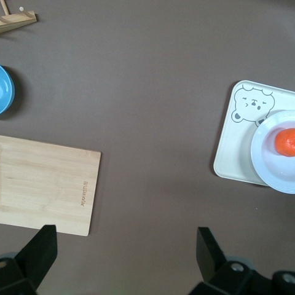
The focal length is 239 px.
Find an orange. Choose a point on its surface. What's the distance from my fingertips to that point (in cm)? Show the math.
Where the fingertips would meet: at (127, 240), depth ≈ 16.4 cm
Orange: at (290, 142), depth ≈ 59.7 cm
Ahead = object depth − fingertip depth = 59.7 − 16.4 = 43.3 cm
Right of the fingertips ≈ 38.7 cm
Down from the fingertips ≈ -8.2 cm
Distance = √(ahead² + right² + down²) = √(43.3² + 38.7² + (-8.2)²) = 58.6 cm
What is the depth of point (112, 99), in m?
0.62
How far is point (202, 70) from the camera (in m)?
0.62
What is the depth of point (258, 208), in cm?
68.6
